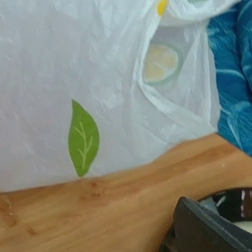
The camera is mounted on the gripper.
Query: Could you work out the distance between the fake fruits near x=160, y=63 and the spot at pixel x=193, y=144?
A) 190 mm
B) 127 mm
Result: B)
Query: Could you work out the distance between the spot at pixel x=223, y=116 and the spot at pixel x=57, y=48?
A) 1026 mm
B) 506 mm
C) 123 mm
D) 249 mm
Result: D)
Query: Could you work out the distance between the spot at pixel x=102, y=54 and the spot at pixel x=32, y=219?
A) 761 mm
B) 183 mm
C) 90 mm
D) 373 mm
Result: B)
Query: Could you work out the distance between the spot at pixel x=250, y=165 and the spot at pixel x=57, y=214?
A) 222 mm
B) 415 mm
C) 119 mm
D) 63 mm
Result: A)
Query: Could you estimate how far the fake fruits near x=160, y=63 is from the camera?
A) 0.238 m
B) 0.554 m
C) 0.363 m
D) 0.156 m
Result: C)
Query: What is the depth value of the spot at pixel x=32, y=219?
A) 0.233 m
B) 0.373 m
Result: B)
